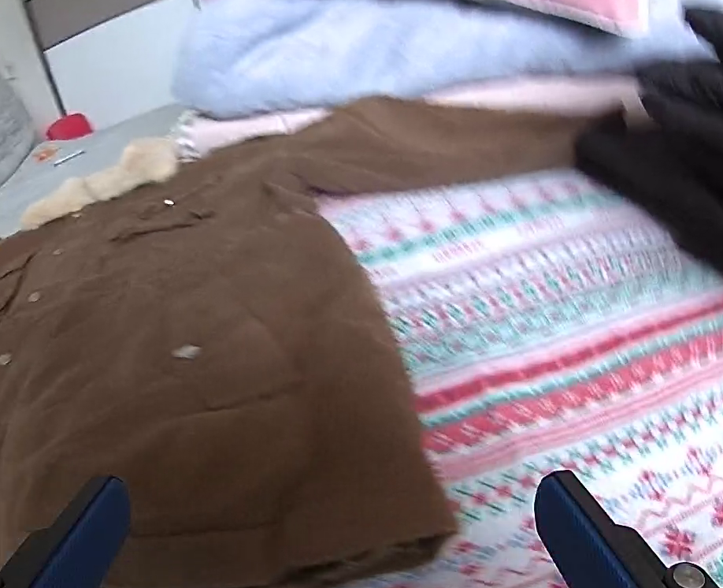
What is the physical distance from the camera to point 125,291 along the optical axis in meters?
0.39

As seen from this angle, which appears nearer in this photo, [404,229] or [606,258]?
[606,258]

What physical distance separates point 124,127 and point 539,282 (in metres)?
1.47

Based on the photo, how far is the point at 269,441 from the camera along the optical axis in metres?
0.22

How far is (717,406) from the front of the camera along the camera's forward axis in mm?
206

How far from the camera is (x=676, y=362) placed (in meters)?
0.24

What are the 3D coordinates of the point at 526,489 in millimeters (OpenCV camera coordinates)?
(76, 87, 199)

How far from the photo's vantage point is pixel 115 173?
67.9 cm

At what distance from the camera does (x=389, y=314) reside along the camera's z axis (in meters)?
0.33

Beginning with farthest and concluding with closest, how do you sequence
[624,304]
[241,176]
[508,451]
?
[241,176], [624,304], [508,451]

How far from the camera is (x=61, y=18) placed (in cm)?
177.5

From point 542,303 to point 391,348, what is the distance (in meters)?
0.12

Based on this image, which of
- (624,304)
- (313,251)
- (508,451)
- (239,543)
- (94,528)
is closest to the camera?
(94,528)

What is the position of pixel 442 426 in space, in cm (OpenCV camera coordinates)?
(4.2, 6.8, 24.2)

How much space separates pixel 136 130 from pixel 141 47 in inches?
44.42

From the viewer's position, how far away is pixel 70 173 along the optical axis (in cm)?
101.6

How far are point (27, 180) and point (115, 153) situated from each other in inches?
13.49

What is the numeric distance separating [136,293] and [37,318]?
12.7 cm

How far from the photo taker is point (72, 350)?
0.33m

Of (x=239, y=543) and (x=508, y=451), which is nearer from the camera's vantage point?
(x=239, y=543)

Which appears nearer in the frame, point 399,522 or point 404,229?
point 399,522

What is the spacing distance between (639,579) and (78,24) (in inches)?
104.62

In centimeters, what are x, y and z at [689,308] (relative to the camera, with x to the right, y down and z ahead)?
(21.8, 0.6, 26.9)
